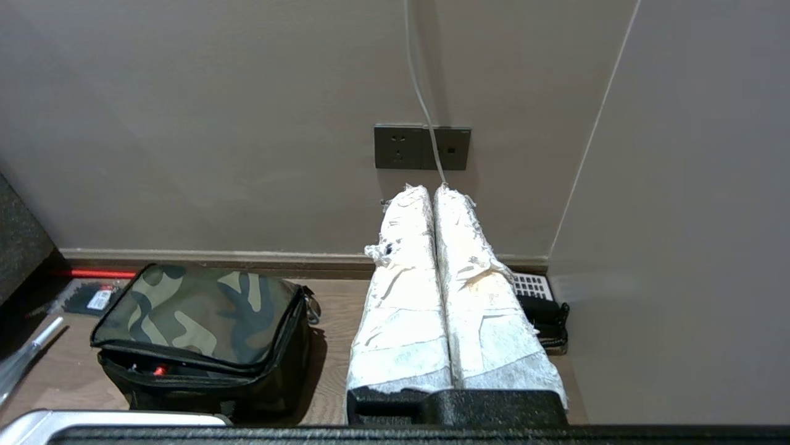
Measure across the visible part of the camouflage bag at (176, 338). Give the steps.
Actual size ≈ 36.8 cm
Edges: (93, 330), (310, 353)
Size in pixels = √((310 - 93)² + (353 - 330)²) = 218 px
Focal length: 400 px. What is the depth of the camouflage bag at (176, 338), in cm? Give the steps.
Distance from the camera = focal length · actual size / size in pixels = 400 · 36.8 / 218 = 67.5 cm
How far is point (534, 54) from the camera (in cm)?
65.4
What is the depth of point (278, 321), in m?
0.699
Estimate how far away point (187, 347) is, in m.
0.655
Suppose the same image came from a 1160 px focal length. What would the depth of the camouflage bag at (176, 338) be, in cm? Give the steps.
Distance from the camera = focal length · actual size / size in pixels = 1160 · 36.8 / 218 = 195.8 cm
